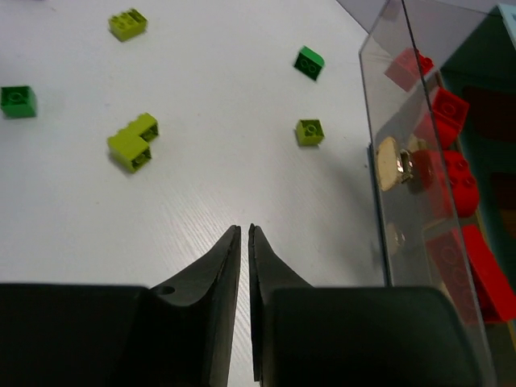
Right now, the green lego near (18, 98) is 0.391 m from the gripper tips.
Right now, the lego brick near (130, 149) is 0.274 m from the gripper tips.
